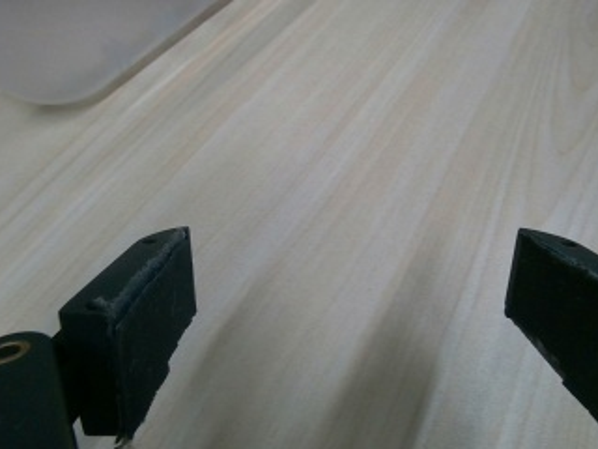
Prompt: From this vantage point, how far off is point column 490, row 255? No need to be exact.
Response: It's roughly 14 centimetres from the lens.

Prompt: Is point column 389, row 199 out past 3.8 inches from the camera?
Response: yep

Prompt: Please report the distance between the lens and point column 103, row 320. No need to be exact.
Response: Point column 103, row 320 sits about 6 centimetres away.

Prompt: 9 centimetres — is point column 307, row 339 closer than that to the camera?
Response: nope

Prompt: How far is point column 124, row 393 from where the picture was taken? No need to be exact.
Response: Close to 7 centimetres.

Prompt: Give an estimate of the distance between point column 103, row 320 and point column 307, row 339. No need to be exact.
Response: It comes to 7 centimetres.

